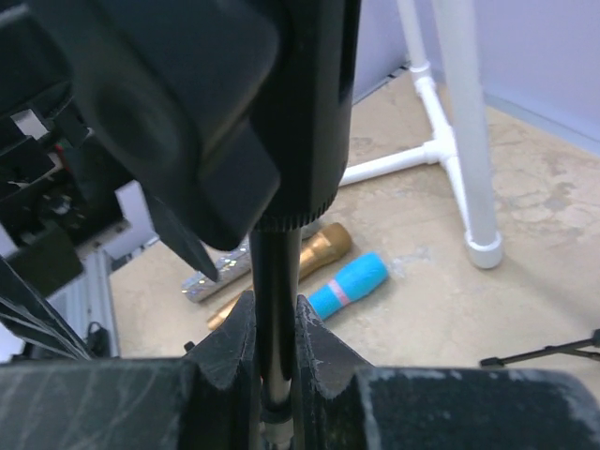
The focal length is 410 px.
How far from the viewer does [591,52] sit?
0.48 meters

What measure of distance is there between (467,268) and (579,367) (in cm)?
14.8

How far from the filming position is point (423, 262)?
20.66 inches

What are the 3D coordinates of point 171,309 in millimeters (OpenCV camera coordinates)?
(-207, 136, 641)

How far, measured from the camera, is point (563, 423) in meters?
0.03

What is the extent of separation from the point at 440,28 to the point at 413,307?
1.040 feet

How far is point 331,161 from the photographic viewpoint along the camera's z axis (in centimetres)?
8.3

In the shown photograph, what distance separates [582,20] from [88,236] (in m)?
0.55

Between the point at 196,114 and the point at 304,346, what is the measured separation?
0.06 metres

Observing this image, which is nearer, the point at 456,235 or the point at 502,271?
the point at 502,271

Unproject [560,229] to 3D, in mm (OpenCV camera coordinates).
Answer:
(302, 5, 483)

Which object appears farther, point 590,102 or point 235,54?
point 590,102

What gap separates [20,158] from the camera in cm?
21.0

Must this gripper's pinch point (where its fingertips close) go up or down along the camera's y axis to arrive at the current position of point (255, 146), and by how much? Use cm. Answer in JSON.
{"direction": "up", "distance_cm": 4.2}

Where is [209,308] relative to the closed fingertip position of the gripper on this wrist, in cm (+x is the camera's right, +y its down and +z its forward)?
(-13.0, 9.9, 46.4)

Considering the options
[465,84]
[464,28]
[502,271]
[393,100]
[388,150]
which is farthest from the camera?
[393,100]

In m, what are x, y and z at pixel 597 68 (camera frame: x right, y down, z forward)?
(0.349, -0.183, 0.490)

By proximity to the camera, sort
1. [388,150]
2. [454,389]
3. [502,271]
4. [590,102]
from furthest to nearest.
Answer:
[388,150]
[590,102]
[502,271]
[454,389]

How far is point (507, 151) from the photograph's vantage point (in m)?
0.58

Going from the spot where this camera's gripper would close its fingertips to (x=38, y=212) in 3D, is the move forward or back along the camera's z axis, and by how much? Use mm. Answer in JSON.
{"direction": "forward", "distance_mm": 97}

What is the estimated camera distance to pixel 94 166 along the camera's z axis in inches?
9.80

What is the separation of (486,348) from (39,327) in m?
0.41

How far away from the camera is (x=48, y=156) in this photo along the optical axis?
0.23 meters

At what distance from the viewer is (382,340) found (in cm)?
48.0

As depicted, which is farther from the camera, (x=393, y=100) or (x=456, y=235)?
(x=393, y=100)

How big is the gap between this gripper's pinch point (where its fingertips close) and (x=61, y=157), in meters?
0.17

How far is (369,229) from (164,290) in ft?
1.17
